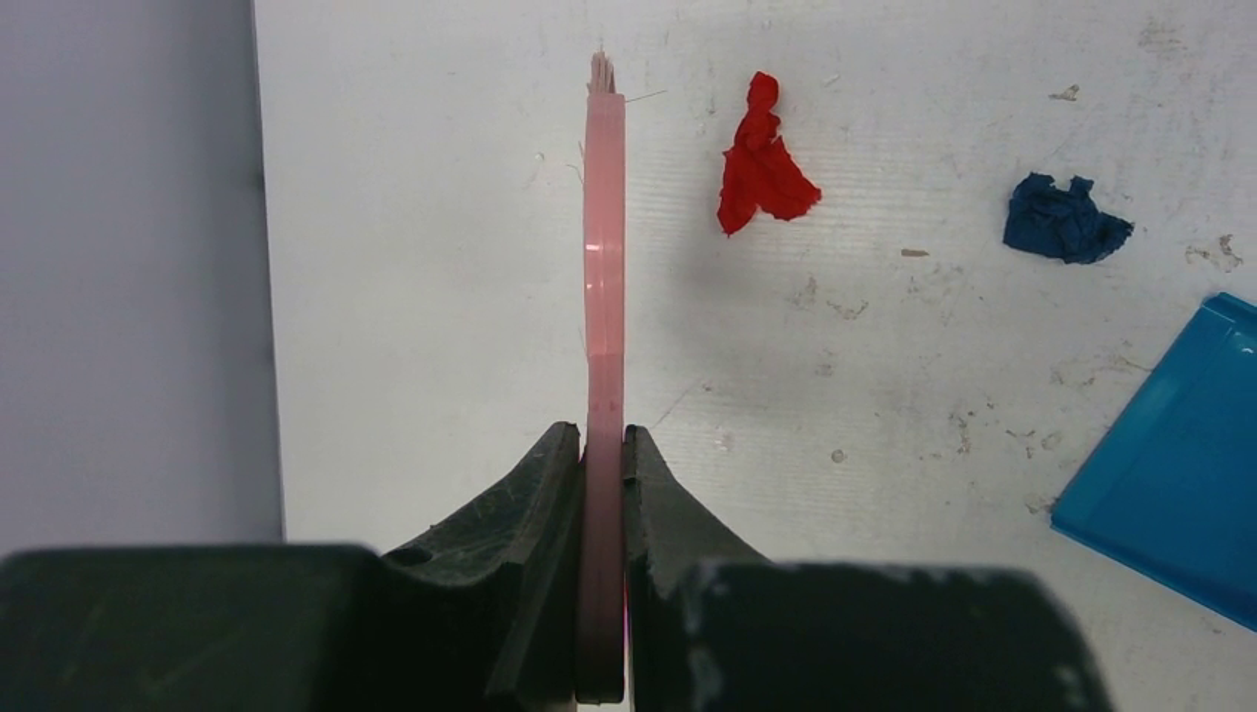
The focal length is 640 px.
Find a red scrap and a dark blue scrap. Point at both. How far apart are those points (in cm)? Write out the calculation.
Red scrap: pixel (762, 160), depth ≈ 31.8 cm
Dark blue scrap: pixel (1065, 220), depth ≈ 27.9 cm
Offset in the image plane ≈ 13.1 cm
Depth offset = 31.8 - 27.9 = 3.9 cm
Distance = √(offset in the image plane² + depth offset²) = √(13.1² + 3.9²) = 13.7 cm
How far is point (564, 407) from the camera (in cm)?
38.1
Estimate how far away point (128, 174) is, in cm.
36.6
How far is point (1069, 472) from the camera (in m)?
0.31
